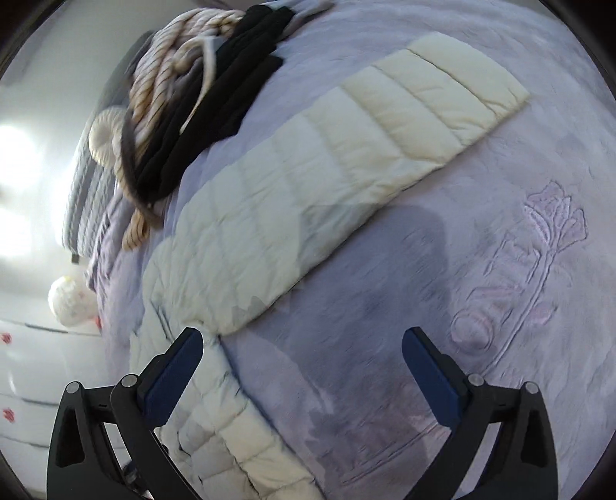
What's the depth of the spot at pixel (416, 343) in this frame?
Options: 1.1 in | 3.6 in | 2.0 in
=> 3.6 in
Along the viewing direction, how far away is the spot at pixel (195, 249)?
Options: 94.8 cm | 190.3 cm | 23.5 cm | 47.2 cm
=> 23.5 cm
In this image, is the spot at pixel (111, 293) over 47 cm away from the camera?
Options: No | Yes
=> Yes
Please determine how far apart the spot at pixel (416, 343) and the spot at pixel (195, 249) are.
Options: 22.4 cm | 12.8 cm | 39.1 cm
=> 22.4 cm
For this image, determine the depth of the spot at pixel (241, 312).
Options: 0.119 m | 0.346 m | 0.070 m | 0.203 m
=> 0.203 m
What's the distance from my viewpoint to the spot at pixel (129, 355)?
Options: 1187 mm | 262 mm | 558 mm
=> 558 mm
